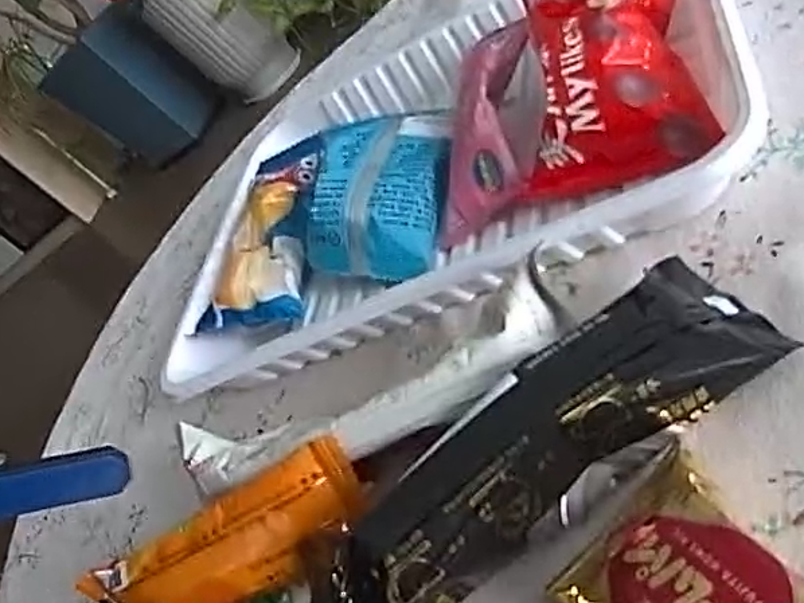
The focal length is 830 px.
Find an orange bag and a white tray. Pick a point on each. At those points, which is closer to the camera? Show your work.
Orange bag: at (238, 549), depth ≈ 24.3 cm
White tray: at (350, 313), depth ≈ 29.1 cm
Compare the depths: 24.3 < 29.1
Closer: orange bag
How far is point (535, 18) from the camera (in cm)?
29.7
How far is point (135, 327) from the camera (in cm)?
52.8
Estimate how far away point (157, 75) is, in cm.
236.1
